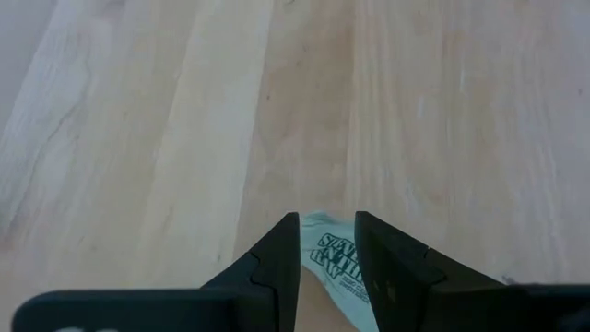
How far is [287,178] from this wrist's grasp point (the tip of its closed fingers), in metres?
0.039

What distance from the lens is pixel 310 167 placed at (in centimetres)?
14.3

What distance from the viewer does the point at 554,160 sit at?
13.5cm

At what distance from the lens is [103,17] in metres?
0.183

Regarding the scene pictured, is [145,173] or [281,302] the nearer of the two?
[281,302]

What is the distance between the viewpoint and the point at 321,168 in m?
0.142

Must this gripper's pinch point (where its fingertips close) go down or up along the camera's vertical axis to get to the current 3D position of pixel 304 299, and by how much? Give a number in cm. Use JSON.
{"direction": "down", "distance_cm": 3.6}

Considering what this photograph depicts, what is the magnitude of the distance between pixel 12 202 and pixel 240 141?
0.394ft

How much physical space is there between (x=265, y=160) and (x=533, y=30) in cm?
15.7

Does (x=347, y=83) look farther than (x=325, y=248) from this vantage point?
Yes

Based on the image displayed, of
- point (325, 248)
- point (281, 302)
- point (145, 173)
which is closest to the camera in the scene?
point (281, 302)

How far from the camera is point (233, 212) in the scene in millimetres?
139

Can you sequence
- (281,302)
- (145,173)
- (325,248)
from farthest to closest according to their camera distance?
(145,173)
(325,248)
(281,302)

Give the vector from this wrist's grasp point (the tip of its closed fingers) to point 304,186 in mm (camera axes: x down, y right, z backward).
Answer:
(-11, -7, -31)

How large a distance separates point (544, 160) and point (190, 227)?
166 mm

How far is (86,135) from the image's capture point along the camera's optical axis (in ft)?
0.522

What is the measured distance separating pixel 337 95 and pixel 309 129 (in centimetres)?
2.4

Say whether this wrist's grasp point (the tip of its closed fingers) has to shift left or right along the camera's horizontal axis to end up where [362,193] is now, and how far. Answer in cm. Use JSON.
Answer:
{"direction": "right", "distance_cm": 2.0}

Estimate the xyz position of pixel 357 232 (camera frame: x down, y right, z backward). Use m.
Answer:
(0.022, 0.020, -0.101)

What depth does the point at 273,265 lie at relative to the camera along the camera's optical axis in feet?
0.219

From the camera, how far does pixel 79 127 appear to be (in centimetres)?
16.1

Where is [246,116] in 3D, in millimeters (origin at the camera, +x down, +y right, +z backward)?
(-27, -26, -154)

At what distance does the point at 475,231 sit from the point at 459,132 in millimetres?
47

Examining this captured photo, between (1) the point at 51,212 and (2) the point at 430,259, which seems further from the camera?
(1) the point at 51,212

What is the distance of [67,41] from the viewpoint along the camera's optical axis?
18.0cm

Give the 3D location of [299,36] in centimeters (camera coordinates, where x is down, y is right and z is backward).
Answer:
(-7.4, 0.1, -16.7)

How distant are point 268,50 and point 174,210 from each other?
0.324 ft
